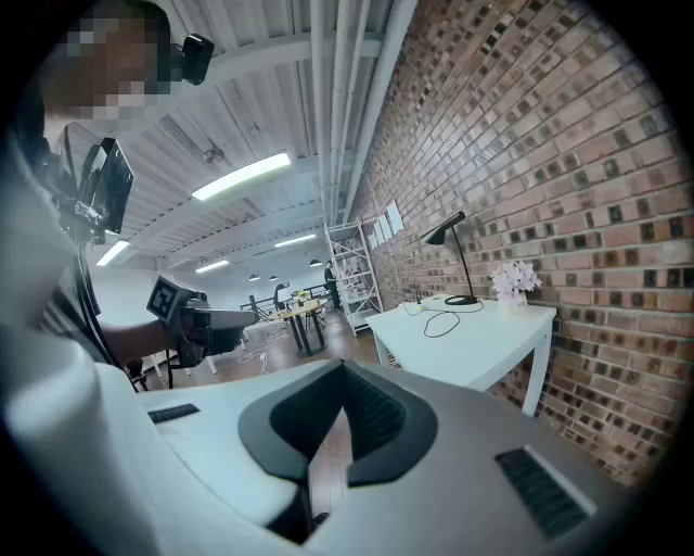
- Which of the two, the lamp near <439, 232> or the point at <329, 240>, is further from the camera?
- the point at <329, 240>
- Work out how far the point at <218, 293> is from the camera's viewpoint. Use feet.
- approximately 13.7 feet
- Find out if the point at <490, 237> is farther than 1 foot from the camera
Write 1 for yes and 0 for no.
- 1
